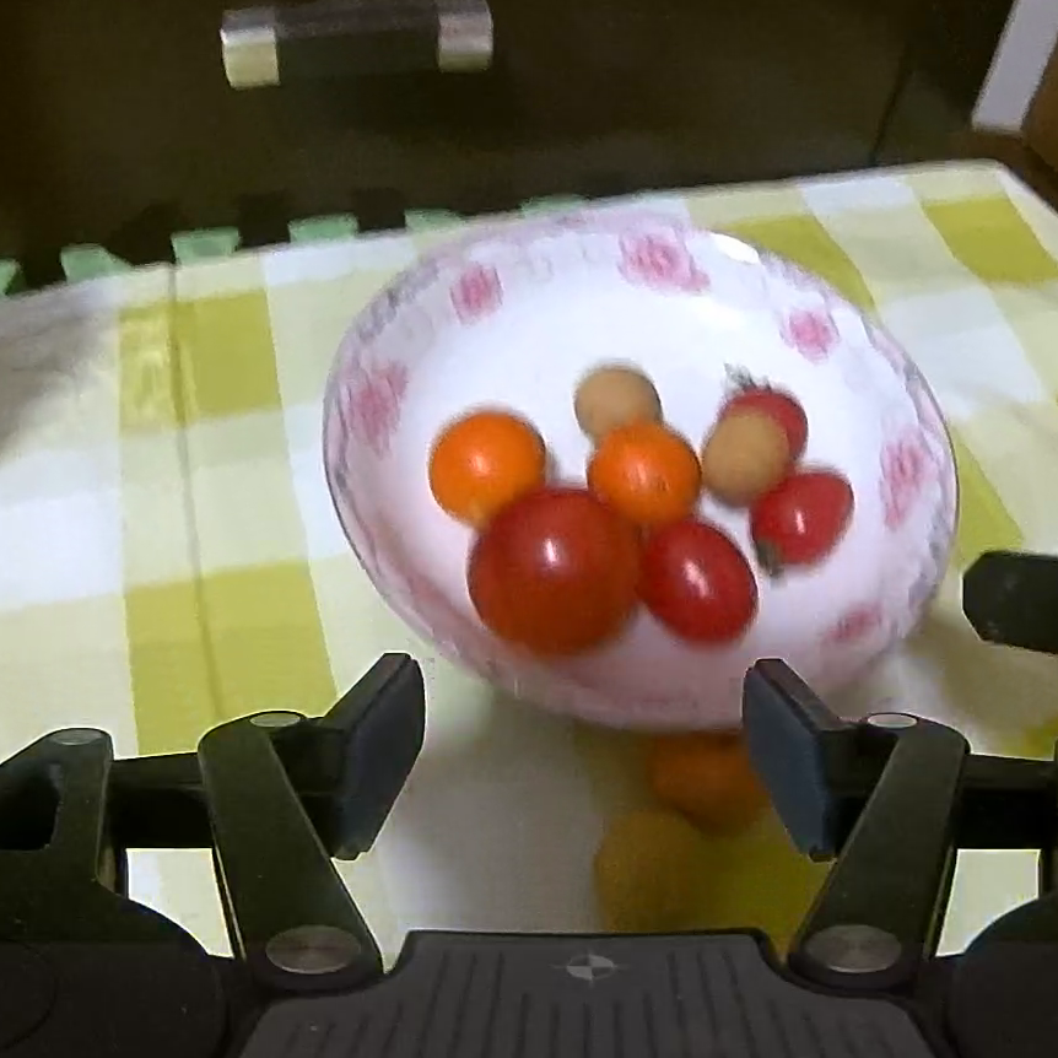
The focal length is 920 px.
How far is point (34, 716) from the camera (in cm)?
20.1
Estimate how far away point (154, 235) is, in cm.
31.0
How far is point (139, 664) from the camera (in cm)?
21.6
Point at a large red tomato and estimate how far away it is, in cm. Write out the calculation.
Pixel: (551, 570)
Opposite edges: (496, 520), (618, 635)
Size in the image = √((618 - 496)² + (635 - 520)²) = 168 px
Physical size ≈ 4.0 cm
Depth = focal length × physical size / size in the image = 920 × 4.0 / 168 = 21.9 cm
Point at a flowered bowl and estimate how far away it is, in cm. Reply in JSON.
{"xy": [902, 485], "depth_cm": 25.9}
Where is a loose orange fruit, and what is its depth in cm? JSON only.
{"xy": [703, 772], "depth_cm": 20.2}
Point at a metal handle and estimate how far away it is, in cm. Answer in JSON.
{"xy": [356, 36], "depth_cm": 26.1}
